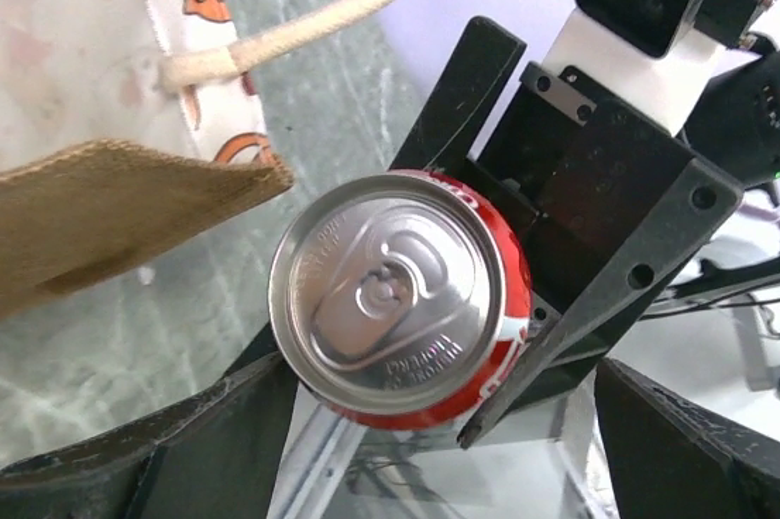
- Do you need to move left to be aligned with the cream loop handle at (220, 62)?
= yes
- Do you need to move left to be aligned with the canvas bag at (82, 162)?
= yes
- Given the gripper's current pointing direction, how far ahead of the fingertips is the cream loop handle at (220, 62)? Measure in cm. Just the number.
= 10.1
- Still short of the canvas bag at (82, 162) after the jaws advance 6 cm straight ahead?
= no
